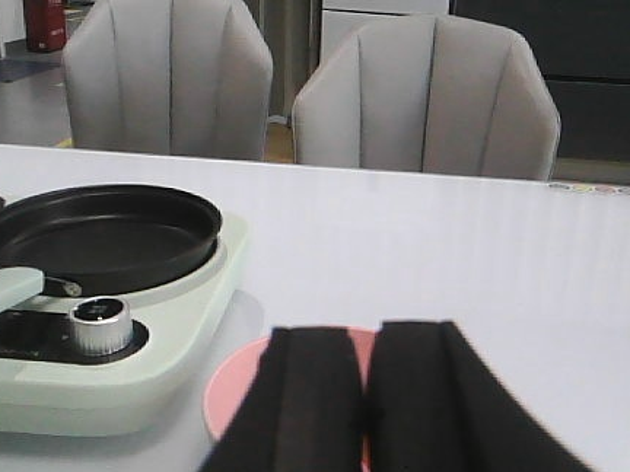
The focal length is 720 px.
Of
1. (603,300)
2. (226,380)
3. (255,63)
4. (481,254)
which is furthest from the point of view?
(255,63)

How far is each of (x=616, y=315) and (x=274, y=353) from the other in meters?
0.532

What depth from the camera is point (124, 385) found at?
37.4 centimetres

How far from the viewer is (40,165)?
0.888m

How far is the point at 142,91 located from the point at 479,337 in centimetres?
140.1

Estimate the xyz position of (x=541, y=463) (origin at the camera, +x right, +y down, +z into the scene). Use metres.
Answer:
(0.024, 0.024, 0.076)

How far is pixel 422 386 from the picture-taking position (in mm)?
97

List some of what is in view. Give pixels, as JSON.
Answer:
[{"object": "pink bowl", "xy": [236, 395]}]

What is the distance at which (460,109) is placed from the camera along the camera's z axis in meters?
1.294

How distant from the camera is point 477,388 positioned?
9.1cm

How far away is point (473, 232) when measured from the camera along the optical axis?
2.396 feet

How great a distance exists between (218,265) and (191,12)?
1.401 m

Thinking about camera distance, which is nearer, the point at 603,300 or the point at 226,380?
the point at 226,380

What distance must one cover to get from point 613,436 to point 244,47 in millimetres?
1422

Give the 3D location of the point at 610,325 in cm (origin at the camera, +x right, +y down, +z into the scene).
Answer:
(23.0, 6.9, 55.8)

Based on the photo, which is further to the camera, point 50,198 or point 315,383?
point 50,198

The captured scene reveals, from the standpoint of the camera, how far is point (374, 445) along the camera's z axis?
0.294 feet

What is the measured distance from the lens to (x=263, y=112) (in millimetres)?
1712
